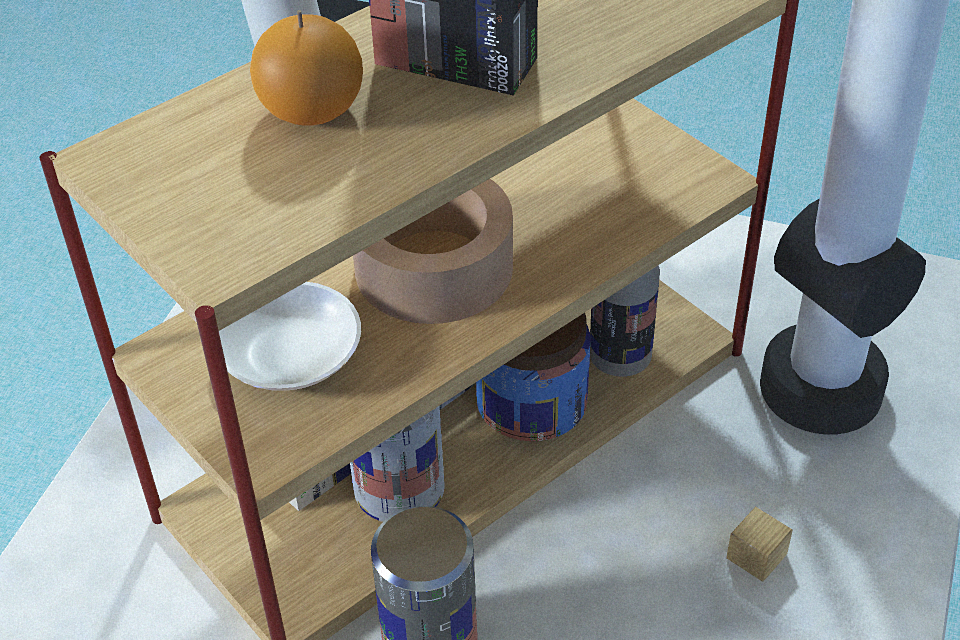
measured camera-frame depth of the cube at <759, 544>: 40 inches.
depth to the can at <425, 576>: 35 inches.
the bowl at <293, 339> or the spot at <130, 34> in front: The bowl at <293, 339>.
